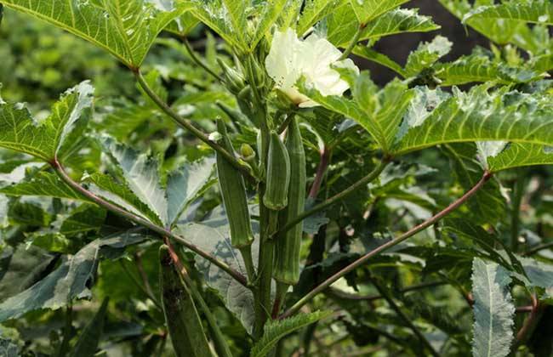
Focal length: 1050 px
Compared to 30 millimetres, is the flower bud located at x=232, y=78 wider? No
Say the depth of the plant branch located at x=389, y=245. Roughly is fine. Approximately 992 millimetres
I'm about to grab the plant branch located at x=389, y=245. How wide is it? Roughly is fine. Approximately 6 millimetres
